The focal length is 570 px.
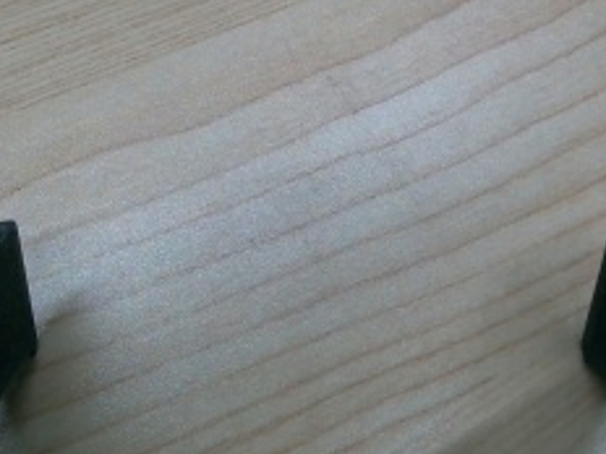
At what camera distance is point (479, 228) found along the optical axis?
10.7 cm

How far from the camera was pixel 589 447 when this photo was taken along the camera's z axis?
0.091 metres

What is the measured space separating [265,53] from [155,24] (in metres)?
0.025

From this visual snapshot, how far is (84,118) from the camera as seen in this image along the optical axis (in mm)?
112

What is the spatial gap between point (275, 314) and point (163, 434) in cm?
2.7

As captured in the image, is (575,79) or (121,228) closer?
(121,228)

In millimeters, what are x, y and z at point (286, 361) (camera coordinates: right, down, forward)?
(-3, 23, 94)

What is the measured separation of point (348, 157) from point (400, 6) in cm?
4.1

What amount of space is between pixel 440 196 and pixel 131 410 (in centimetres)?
6.7

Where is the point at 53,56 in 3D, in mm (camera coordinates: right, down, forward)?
(-53, -36, 118)

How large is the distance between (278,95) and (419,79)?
0.030 metres

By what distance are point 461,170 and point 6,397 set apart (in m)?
0.091

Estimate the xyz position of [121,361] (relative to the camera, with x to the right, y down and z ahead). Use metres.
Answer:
(-0.031, 0.023, 0.093)

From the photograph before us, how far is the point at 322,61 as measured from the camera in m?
0.122

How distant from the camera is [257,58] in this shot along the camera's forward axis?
121mm

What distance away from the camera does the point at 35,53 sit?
119 millimetres

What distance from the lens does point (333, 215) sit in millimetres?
106

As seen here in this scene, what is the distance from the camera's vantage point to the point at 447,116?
117mm

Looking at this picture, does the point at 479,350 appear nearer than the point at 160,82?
Yes

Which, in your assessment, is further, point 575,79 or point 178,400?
point 575,79

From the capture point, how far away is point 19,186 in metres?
0.105
